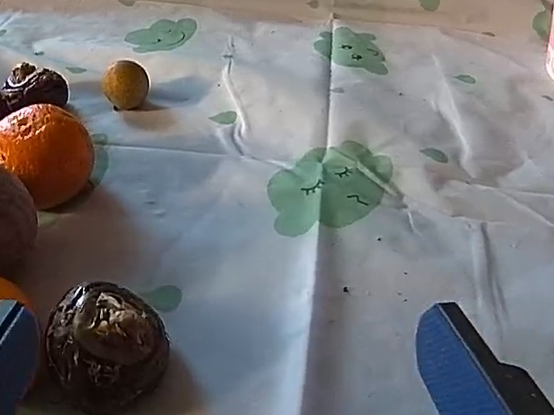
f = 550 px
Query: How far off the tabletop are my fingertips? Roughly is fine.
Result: 4 centimetres
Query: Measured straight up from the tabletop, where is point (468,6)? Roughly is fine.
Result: 2 centimetres
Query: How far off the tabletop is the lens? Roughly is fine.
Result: 14 centimetres
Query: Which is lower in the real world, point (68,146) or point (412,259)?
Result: point (412,259)
